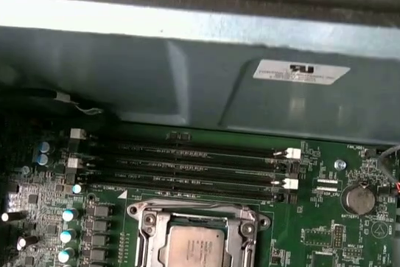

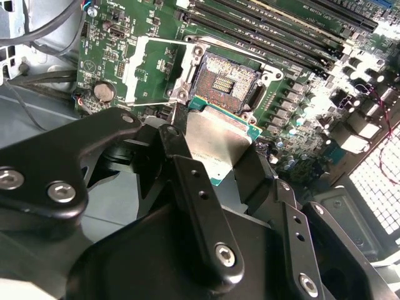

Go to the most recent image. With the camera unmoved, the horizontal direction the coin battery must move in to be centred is right.
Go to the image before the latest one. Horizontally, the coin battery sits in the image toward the right.
